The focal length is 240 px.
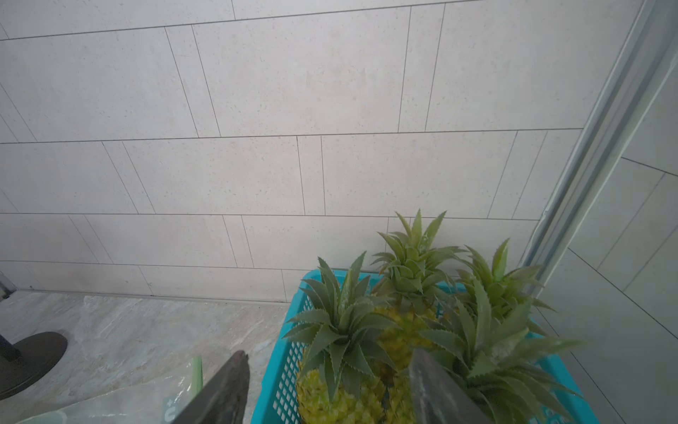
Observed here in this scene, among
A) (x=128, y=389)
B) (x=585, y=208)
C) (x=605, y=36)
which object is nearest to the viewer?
(x=605, y=36)

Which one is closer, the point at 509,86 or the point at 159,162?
the point at 509,86

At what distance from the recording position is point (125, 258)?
0.521 metres

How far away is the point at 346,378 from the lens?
22.5 cm

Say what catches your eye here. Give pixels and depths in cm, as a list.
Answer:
- teal basket [282, 381]: 31.1 cm

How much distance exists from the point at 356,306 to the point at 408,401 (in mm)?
118

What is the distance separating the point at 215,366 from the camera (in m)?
0.423

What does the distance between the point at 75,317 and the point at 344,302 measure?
67.3 cm

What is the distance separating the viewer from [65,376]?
1.393ft

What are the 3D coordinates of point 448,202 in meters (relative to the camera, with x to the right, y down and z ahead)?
(0.196, -0.034, 0.389)

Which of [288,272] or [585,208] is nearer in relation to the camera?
[585,208]

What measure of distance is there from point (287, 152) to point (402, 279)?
0.243 meters

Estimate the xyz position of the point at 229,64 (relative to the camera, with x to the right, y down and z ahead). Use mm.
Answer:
(-133, -200, 319)

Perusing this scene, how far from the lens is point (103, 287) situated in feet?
1.898

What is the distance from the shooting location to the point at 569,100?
297 millimetres

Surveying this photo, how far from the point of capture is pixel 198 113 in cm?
35.5

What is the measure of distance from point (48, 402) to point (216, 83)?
1.816ft

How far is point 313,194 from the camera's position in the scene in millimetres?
406
